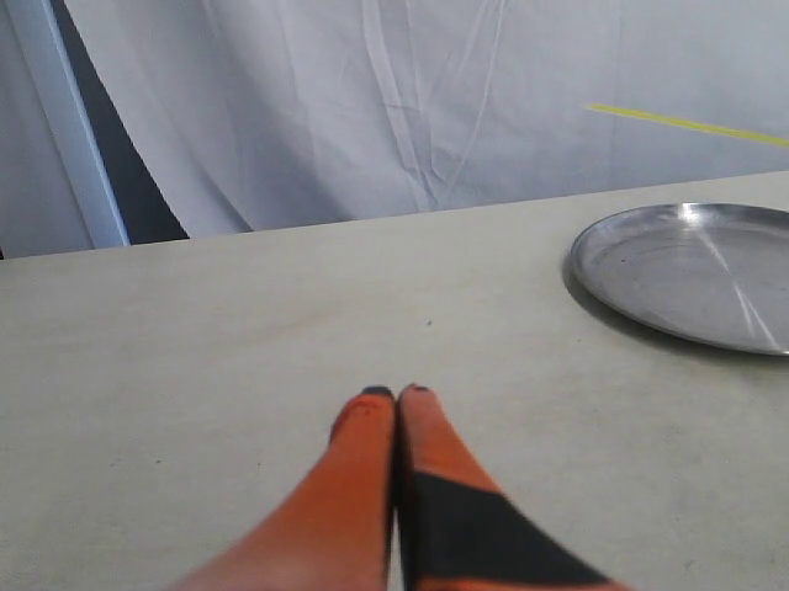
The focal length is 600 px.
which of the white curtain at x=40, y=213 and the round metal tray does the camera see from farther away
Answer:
white curtain
